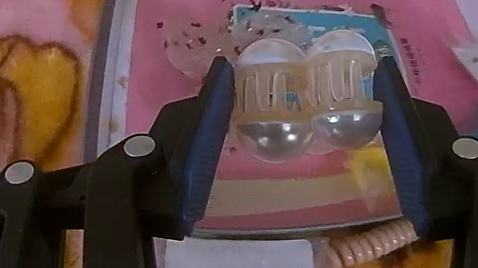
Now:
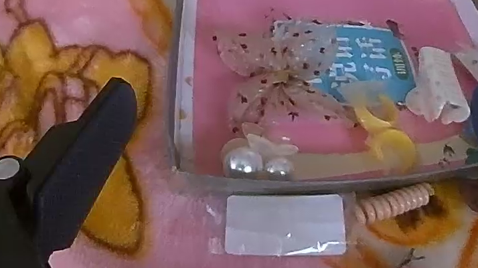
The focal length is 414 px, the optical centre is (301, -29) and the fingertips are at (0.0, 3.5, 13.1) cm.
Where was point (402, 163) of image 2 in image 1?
[386, 189]
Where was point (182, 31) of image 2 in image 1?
[116, 16]
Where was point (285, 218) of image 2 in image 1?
out of view
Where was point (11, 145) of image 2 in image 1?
out of view
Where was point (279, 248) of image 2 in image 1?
out of view
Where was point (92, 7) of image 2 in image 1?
out of view
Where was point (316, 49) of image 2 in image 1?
[283, 43]
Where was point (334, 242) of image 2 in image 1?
out of view
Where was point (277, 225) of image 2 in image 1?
out of view
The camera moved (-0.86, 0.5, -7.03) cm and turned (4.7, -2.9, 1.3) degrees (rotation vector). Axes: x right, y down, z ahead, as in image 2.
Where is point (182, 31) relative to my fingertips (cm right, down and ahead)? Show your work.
In image 1: (116, 16)
Lens distortion: too large to triangulate
Depth by eye ≈ 30.1 cm
Right of the camera ≈ -9.0 cm
Down from the camera ≈ 4.5 cm
From the fingertips = (right, down, depth) − fingertips = (-9.0, 4.5, 30.1) − (0.0, 3.5, 13.1) = (-9.0, 1.0, 17.0) cm
Between the fingers? no
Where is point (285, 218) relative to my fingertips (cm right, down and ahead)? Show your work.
In image 1: out of view, so can't triangulate
Depth by eye ≈ 21.2 cm
Right of the camera ≈ -1.0 cm
Down from the camera ≈ 14.6 cm
From the fingertips = (right, down, depth) − fingertips = (-1.0, 14.6, 21.2) − (0.0, 3.5, 13.1) = (-1.0, 11.1, 8.1) cm
Between the fingers? no
